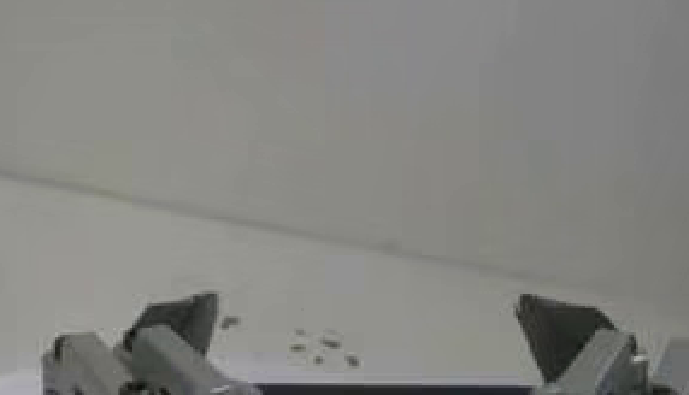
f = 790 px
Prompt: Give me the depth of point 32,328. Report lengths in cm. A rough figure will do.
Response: Roughly 39cm.

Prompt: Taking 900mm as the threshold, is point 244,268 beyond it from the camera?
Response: no

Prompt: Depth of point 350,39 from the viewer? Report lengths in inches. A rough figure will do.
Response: Close to 21in.

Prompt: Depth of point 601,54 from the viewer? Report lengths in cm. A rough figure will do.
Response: The depth is 52cm.

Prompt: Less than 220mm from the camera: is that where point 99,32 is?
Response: no

